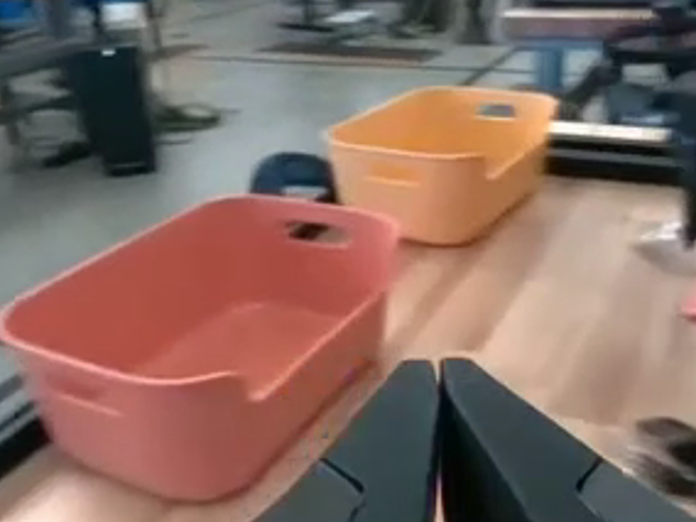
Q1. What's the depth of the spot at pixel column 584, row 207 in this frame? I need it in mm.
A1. Roughly 681 mm.

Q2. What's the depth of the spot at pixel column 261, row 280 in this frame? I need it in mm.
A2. Roughly 529 mm.

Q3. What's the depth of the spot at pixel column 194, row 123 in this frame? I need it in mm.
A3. Roughly 4316 mm.

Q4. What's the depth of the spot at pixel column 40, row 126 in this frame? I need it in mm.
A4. Roughly 4313 mm.

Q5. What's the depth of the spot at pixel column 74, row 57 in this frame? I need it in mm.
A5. Roughly 3424 mm.

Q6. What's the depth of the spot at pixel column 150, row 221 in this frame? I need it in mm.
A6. Roughly 3082 mm.

